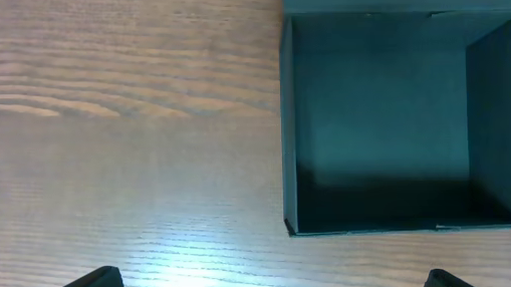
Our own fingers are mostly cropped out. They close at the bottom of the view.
**Lateral offset, tool tip to the lid (m)? Digits only. Positive means left.**
-0.059

**remaining gripper advance to the lid (m)? Digits only.**
0.226

